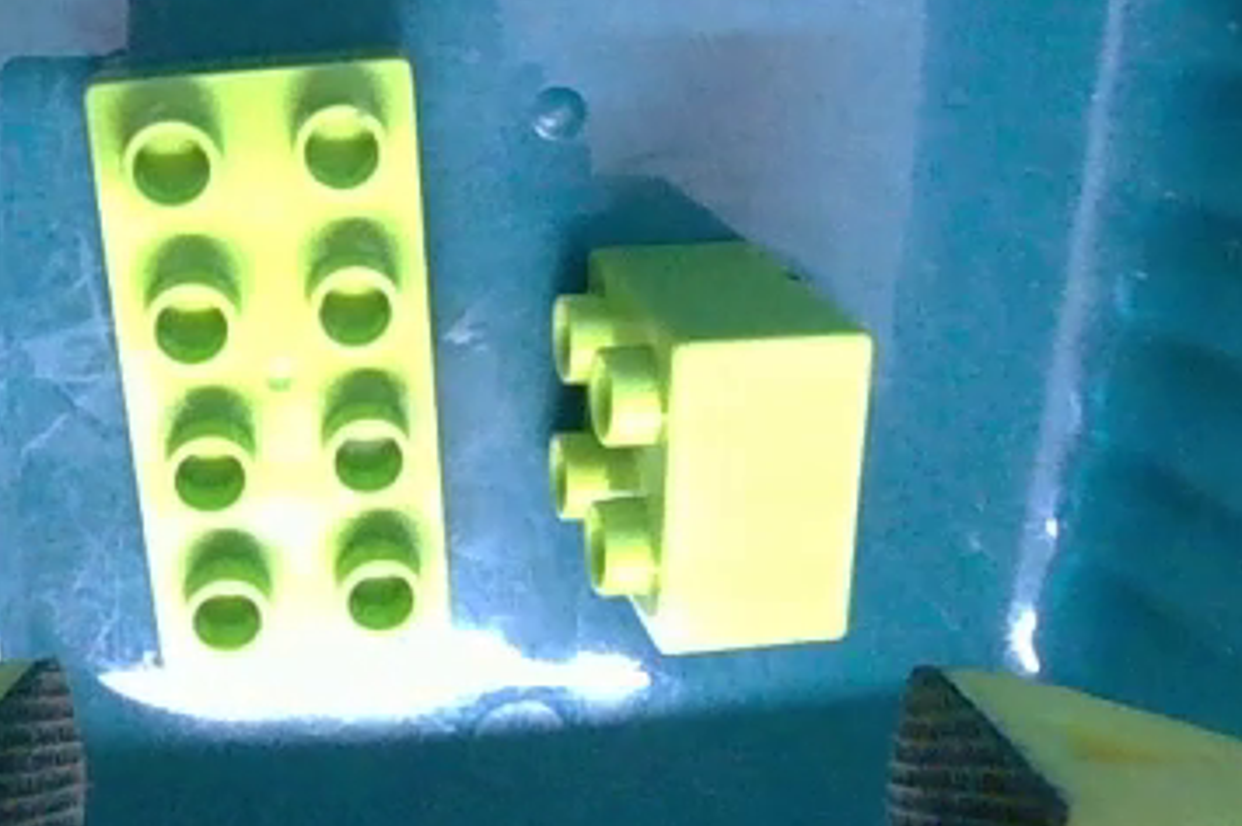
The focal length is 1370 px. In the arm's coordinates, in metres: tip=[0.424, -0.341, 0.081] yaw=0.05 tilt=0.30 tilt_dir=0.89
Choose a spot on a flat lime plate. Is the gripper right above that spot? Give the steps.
Flat lime plate: at (264, 362)
Where the gripper would land: (392, 459)
Gap right in the picture ≈ -0.012 m
Gap up in the picture ≈ 0.011 m
Picture right, in the arm's axes = (cos(yaw), sin(yaw)) = (cos(0.05), sin(0.05)) = (0.999, 0.050)
Picture up, in the arm's axes = (-sin(yaw), cos(yaw)) = (-0.050, 0.999)
Move = gap right × picture right + gap up × picture up = -0.012 × (0.999, 0.050) + 0.011 × (-0.050, 0.999) = (-0.013, 0.010) m
Target = tip + move = (0.424, -0.341) + (-0.013, 0.010) = (0.411, -0.331) m
Length of the move = √((-0.013)² + 0.010²) = 0.016 m
Lined up (within 0.02 m)? 0.016 < 0.02, so yes
